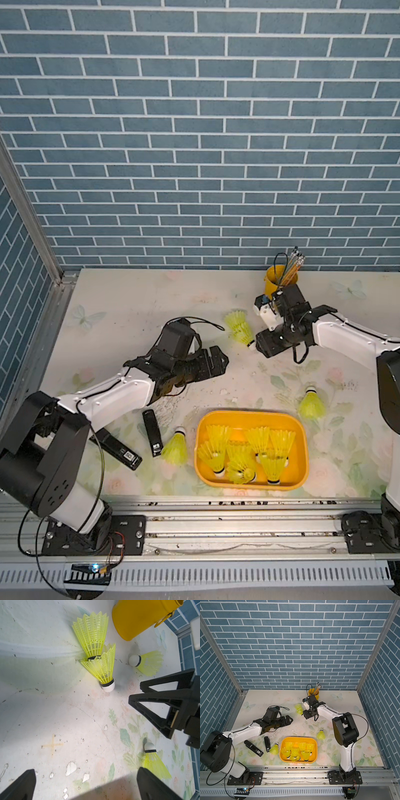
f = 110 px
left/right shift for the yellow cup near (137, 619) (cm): right by 11.5
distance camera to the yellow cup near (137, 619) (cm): 24.8
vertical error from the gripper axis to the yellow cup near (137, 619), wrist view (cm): up by 13.8
